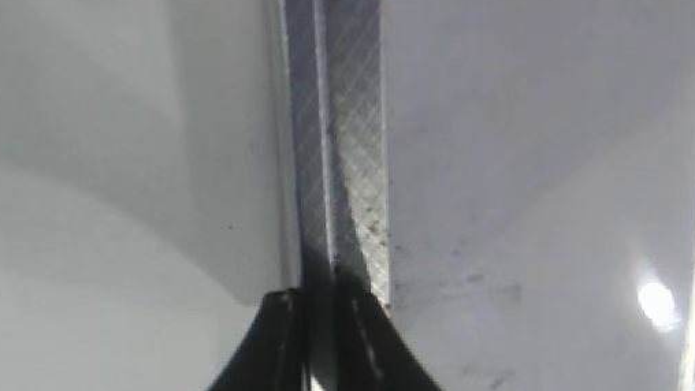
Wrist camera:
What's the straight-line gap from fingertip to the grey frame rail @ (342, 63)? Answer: 53 millimetres
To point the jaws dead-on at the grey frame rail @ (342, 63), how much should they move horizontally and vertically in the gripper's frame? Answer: right 3 millimetres; up 53 millimetres
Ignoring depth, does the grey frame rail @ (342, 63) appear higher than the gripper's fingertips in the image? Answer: yes
